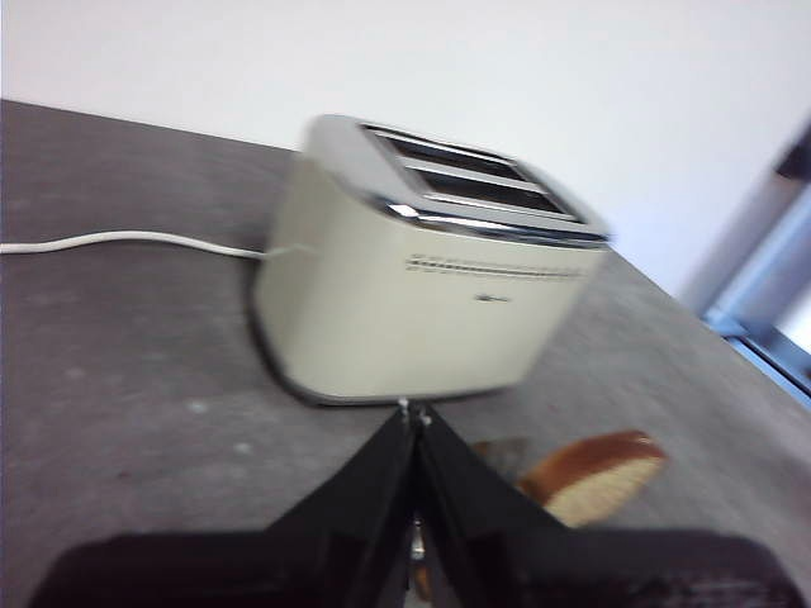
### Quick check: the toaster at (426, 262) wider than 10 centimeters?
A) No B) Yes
B) Yes

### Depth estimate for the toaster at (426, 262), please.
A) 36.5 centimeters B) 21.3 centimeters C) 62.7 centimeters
A) 36.5 centimeters

